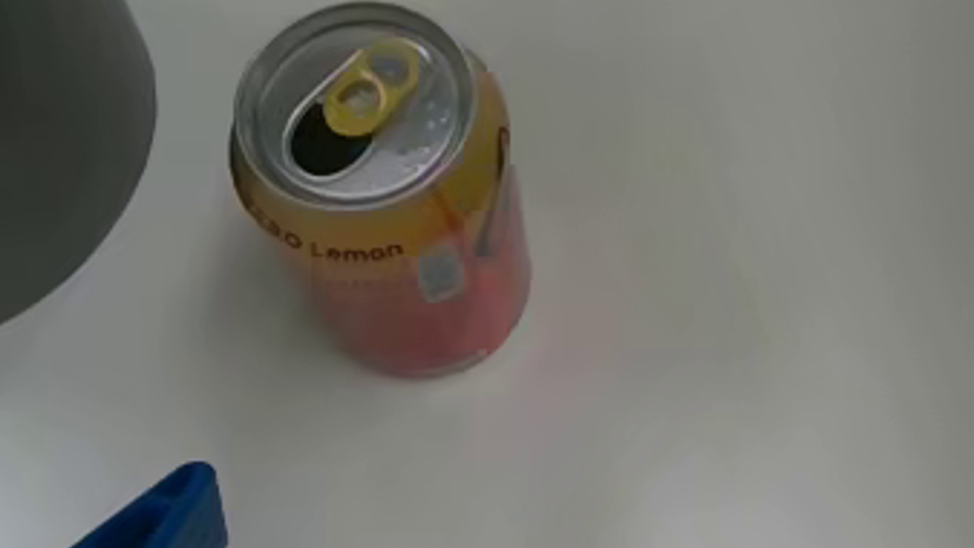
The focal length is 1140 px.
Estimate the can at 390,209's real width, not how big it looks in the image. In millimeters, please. roughly 60 mm
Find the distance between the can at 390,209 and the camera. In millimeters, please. roughly 247 mm
